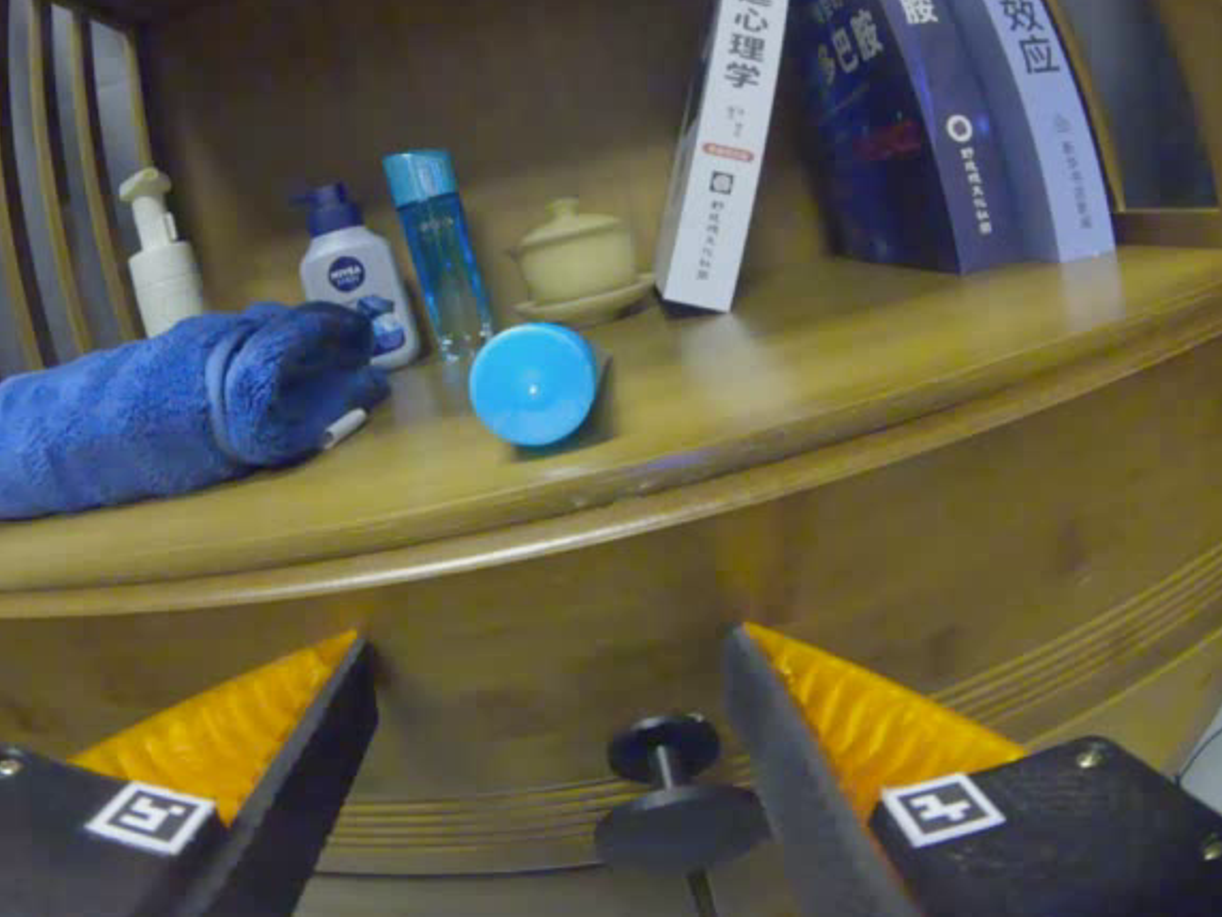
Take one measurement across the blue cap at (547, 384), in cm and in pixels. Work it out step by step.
True span ~ 3.1 cm
Edges: (468, 384), (597, 384)
Span in pixels = 597 - 468 = 129 px
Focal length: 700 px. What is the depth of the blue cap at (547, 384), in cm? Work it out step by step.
Depth = focal length * true span / span in pixels = 700 * 3.1 / 129 = 16.8 cm
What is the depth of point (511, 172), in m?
0.477
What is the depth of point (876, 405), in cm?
14.3
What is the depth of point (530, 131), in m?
0.472
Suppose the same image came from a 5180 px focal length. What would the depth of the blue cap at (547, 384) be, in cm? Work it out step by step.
Depth = focal length * true span / span in pixels = 5180 * 3.1 / 129 = 124.5 cm
